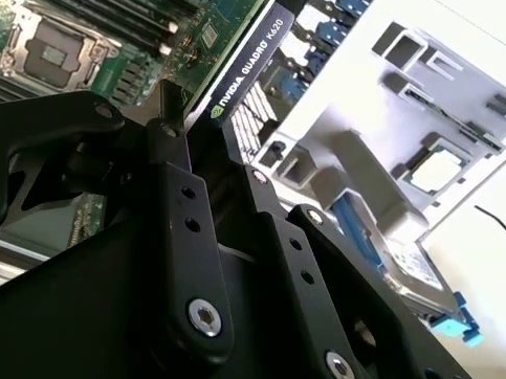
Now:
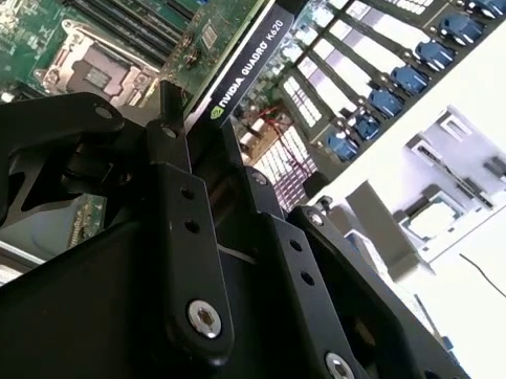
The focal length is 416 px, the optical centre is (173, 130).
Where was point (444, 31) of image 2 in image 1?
out of view
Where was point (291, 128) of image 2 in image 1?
[254, 86]
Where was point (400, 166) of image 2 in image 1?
[389, 115]
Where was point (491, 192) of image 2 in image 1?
[500, 134]
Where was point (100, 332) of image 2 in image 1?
on the gripper
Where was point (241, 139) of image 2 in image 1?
hidden
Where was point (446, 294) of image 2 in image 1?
[468, 251]
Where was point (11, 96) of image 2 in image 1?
out of view
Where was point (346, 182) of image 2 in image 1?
[296, 124]
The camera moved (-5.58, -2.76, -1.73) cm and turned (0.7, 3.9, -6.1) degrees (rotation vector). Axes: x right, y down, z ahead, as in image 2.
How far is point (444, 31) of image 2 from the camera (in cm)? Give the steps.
Same point in image 1: out of view, so can't triangulate
Depth by eye ≈ 26.0 cm
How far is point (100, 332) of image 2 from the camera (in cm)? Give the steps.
Same point in image 1: it moves with the camera, so can't triangulate
Depth by eye ≈ 6.3 cm
